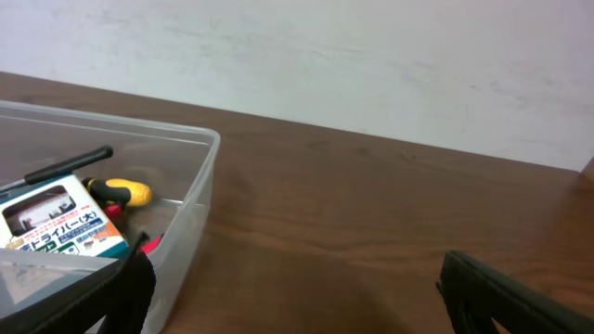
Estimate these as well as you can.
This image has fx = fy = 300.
What advance is still needed to bring the fingertips level with the box at pixel (163, 157)? [metres] Number only.
0.237
Give the distance from the end effector fingertips to the screwdriver at pixel (121, 191). [metres] Number only.
0.272
What's the horizontal offset of the box at pixel (163, 157) from the tool tip in this view? [metres]
left by 0.148
